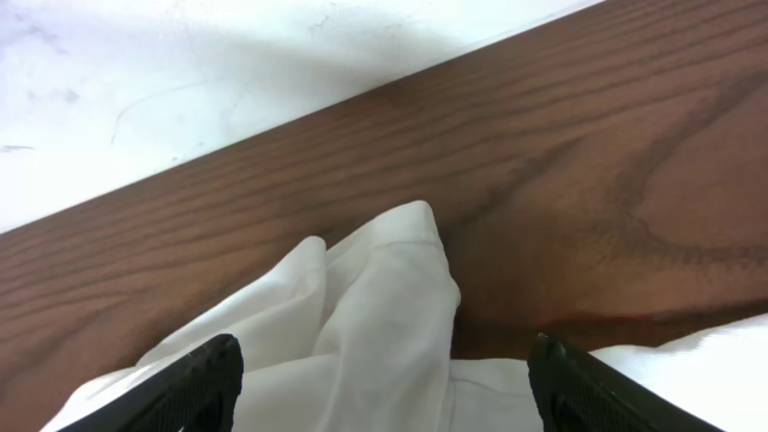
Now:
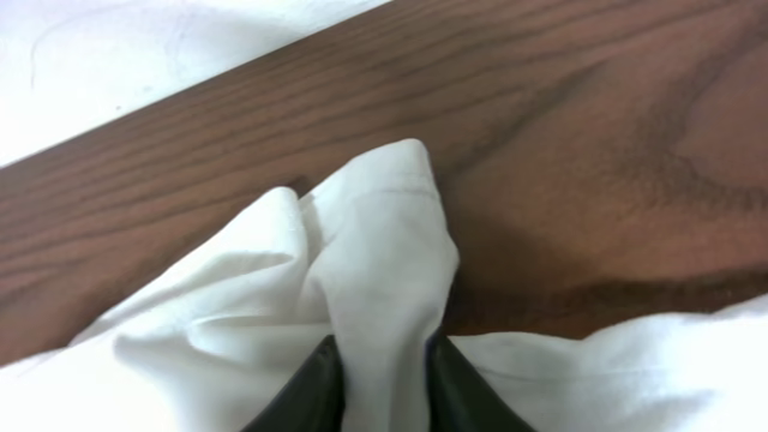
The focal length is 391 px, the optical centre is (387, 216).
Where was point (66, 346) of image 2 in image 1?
[136, 364]
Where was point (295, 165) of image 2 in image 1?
[328, 214]
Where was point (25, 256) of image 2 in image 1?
[98, 285]
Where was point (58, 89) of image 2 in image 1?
[131, 146]
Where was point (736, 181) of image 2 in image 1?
[679, 240]
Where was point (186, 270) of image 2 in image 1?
[241, 302]
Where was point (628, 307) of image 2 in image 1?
[595, 338]
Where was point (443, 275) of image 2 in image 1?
[451, 311]
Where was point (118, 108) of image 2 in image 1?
[175, 159]
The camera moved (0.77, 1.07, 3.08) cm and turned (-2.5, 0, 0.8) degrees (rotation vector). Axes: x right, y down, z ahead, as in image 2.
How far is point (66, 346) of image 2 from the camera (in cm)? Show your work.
Match in image 1: (136, 364)
Lens distortion: small
With the camera's turn undone = (136, 364) rotated by (2.5, 0, -0.8) degrees = (142, 348)
Disparity in x = 142 - 66 = 76 px
Pixels from centre = 142 - 387 = -245 px
Depth = (focal length × move right - pixels from centre × move ahead) / disparity = (391 × 0.77 - (-245) × 3.08) / 76 = (301.07 - (-754.6)) / 76 = 1055.67 / 76 = 13.9 cm
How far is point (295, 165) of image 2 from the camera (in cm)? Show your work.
Match in image 1: (328, 214)
Lens distortion: small
With the camera's turn undone = (328, 214) rotated by (2.5, 0, -0.8) degrees = (328, 198)
Disparity in x = 328 - 295 = 33 px
Pixels from centre = 328 - 387 = -59 px
Depth = (focal length × move right - pixels from centre × move ahead) / disparity = (391 × 0.77 - (-59) × 3.08) / 33 = (301.07 - (-181.72)) / 33 = 482.79 / 33 = 14.6 cm
